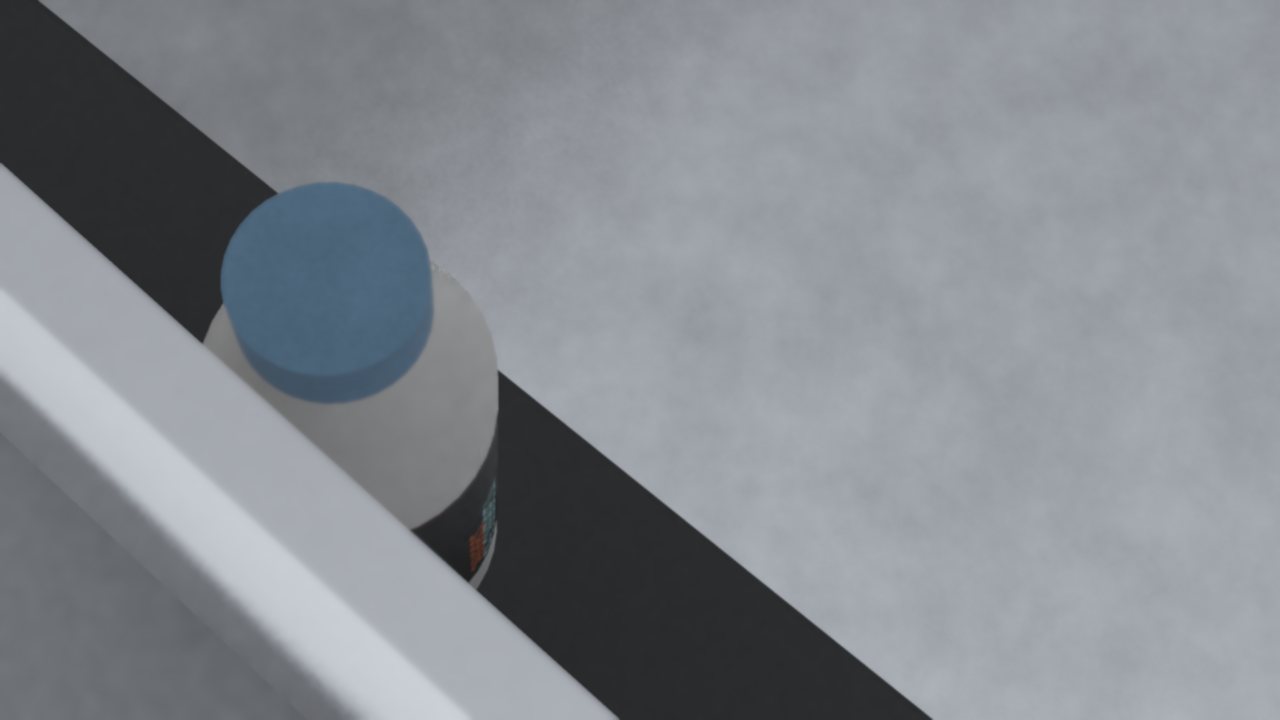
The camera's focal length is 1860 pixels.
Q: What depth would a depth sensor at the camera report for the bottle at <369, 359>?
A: Close to 264 mm.
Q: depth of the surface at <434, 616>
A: The depth is 176 mm.
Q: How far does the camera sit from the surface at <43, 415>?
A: About 272 mm.
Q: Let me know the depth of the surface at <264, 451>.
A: 180 mm, roughly.
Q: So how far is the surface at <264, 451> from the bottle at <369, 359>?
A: roughly 84 mm
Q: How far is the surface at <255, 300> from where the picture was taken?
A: Estimated at 266 mm.
